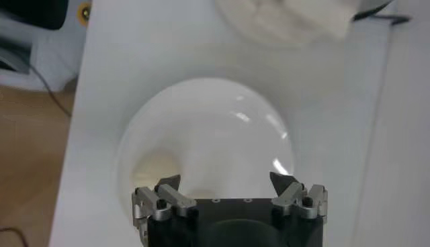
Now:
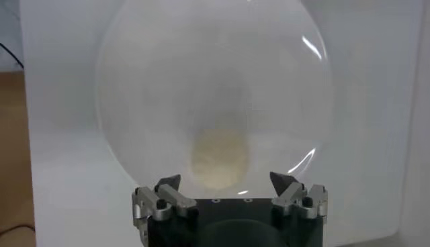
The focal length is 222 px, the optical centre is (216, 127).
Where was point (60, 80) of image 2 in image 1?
[91, 143]
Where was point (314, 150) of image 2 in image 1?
hidden
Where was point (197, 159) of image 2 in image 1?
hidden
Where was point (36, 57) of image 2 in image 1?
[79, 126]
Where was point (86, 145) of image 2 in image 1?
[100, 192]
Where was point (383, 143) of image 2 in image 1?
[334, 217]
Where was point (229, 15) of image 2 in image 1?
[221, 111]
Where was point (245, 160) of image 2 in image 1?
hidden
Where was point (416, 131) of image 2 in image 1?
[362, 211]
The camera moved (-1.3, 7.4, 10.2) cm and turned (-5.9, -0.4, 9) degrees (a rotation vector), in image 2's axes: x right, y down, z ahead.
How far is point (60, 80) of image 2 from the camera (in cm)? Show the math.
Same point in image 1: (91, 143)
Lens distortion: small
Corrected for the turn = (91, 143) rotated by (5.9, 0.4, -9) degrees = (96, 139)
Disparity in y = 139 - 80 = 59 px
Pixels from centre = 139 - 127 = 12 px
Depth = (focal length * move down - pixels from centre * move ahead) / disparity = (222 * 7.4 - 12 * 10.2) / 59 = (1642.8 - 122.4) / 59 = 1520.4 / 59 = 25.8 cm
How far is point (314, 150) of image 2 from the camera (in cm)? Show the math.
Same point in image 1: hidden, so can't triangulate
Depth by eye: about 34.7 cm
